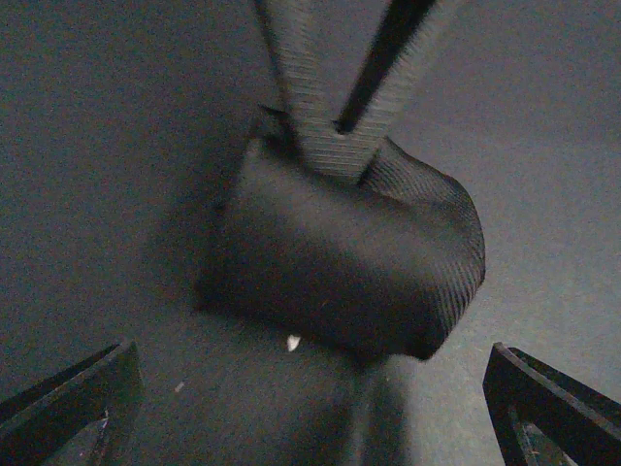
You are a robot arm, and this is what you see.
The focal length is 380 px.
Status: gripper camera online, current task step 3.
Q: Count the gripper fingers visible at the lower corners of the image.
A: There are two gripper fingers, one in each lower corner.
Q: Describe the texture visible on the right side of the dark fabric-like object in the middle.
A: It has fine, closely spaced ribbed lines.
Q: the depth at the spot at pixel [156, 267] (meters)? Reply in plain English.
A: The depth of the spot at pixel [156, 267] is 0.124 meters.
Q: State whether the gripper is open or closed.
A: Open
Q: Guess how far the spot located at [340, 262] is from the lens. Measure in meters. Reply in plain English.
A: From where the picture was taken, the spot located at [340, 262] is about 0.091 meters away.
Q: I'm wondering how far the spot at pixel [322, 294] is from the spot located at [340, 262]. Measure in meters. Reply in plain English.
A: The spot located at [340, 262] and the spot at pixel [322, 294] sit about 0.010 meters from each other.
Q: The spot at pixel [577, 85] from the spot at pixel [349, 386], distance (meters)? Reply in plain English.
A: The distance from the spot at pixel [577, 85] to the spot at pixel [349, 386] is 0.177 meters.
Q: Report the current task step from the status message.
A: Step 3
